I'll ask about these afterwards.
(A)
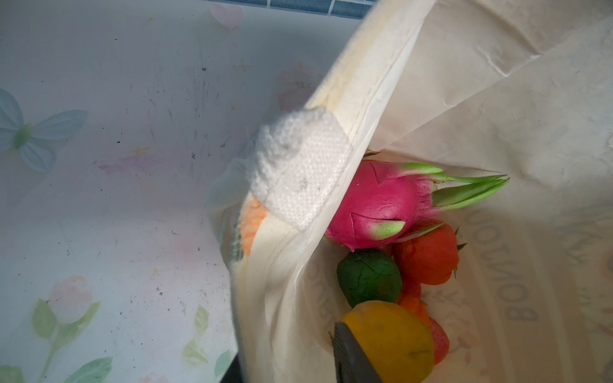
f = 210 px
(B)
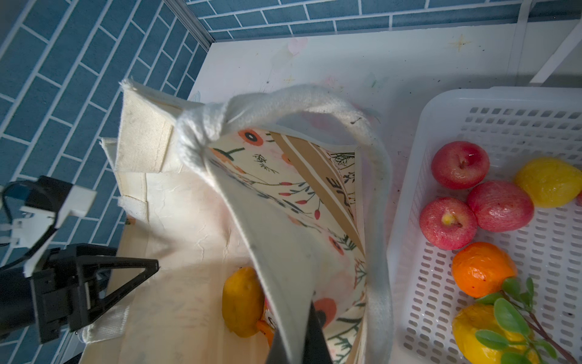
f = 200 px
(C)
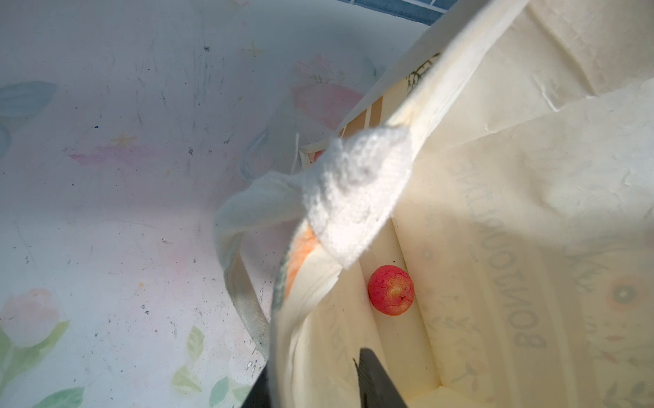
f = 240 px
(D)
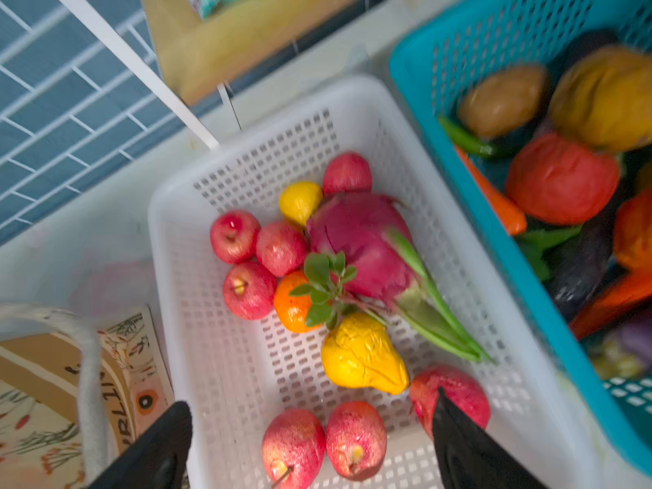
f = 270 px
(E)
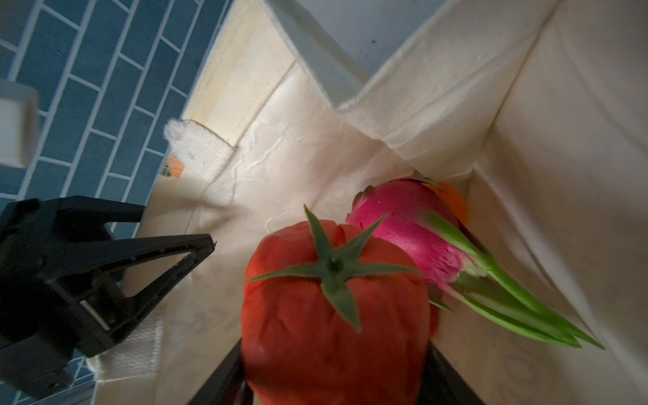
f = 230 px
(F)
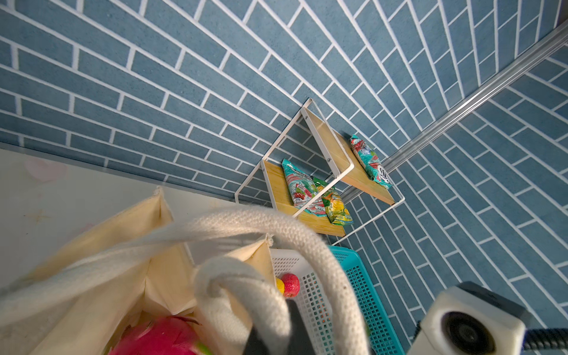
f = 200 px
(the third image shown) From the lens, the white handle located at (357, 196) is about 0.059 metres away.
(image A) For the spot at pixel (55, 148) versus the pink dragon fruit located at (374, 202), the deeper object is the spot at pixel (55, 148).
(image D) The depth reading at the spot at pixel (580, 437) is 0.170 metres.
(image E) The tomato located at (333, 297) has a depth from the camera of 0.069 metres.
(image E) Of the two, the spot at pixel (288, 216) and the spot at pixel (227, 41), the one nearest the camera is the spot at pixel (227, 41).
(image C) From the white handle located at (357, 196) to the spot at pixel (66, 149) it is 0.325 metres.
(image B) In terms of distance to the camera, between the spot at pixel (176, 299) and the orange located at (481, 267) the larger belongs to the spot at pixel (176, 299).
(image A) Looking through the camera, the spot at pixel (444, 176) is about 0.183 metres away.
